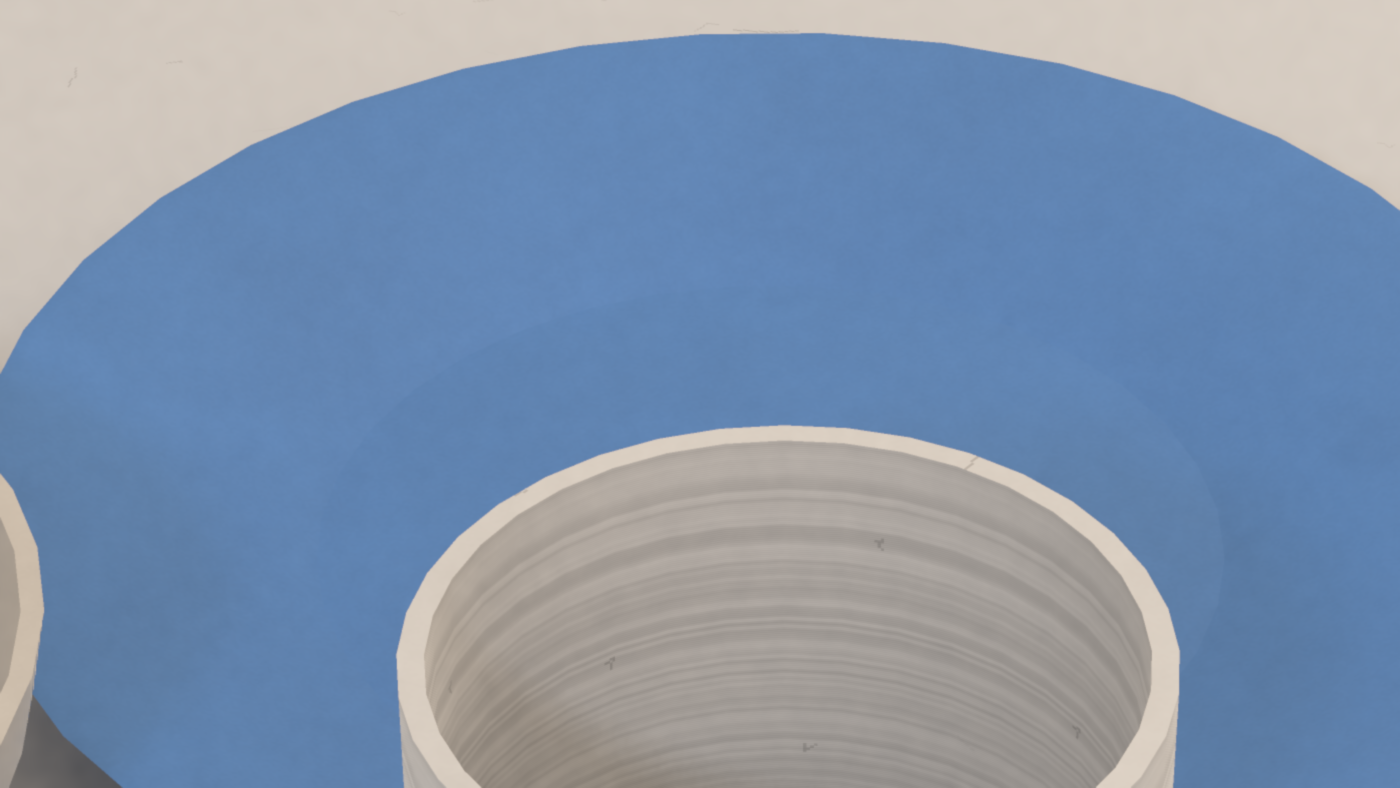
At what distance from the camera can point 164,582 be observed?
0.681m

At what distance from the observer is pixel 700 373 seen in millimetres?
738

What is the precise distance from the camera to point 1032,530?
0.532 m

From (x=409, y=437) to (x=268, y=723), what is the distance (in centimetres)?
8.1

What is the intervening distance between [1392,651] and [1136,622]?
6.09 inches

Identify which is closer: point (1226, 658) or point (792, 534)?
point (792, 534)

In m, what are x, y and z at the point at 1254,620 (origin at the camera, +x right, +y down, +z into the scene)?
(0.081, 0.033, 0.681)

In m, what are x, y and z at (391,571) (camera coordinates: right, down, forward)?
(-0.046, 0.027, 0.696)

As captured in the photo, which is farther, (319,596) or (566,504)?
(319,596)

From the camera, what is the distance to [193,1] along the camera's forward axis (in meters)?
0.844

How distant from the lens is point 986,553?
1.769 feet

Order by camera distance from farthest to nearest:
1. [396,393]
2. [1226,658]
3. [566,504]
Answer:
[396,393], [1226,658], [566,504]

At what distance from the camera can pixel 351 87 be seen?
81.9 cm

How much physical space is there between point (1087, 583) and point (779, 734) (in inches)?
2.17

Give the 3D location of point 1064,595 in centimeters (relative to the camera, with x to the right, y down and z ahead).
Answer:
(4.2, 2.3, 53.2)

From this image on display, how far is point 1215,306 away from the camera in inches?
29.14

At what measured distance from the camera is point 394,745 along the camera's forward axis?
0.659 metres

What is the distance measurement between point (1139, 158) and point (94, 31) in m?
0.197

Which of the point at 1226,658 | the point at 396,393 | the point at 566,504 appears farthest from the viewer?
the point at 396,393

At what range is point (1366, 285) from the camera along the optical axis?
28.82 inches

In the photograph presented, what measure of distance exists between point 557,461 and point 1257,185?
0.414 ft

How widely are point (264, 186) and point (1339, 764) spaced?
0.216m
